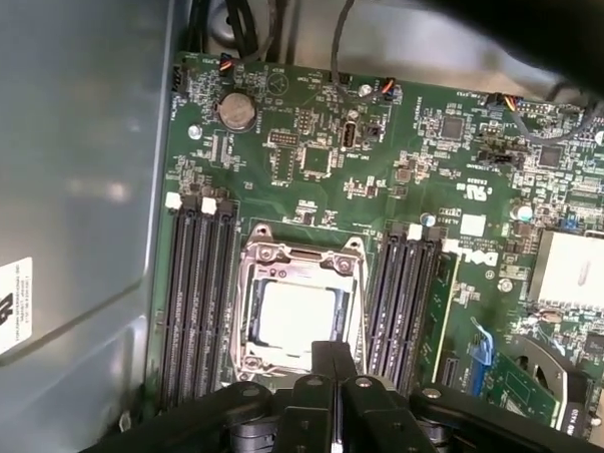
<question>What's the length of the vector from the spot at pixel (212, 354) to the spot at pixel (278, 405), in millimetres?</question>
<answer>Roughly 142 mm in a straight line.</answer>
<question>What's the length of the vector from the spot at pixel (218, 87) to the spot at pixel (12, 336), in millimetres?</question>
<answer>Roughly 159 mm in a straight line.</answer>
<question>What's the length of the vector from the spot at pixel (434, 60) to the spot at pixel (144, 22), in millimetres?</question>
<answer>Roughly 159 mm in a straight line.</answer>
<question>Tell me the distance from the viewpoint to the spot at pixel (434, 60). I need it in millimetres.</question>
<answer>It's about 232 mm away.</answer>
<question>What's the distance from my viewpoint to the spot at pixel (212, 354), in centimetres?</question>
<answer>It's roughly 24.2 cm from the lens.</answer>
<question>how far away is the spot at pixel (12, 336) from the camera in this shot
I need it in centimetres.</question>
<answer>Roughly 13.1 cm from the viewpoint.</answer>
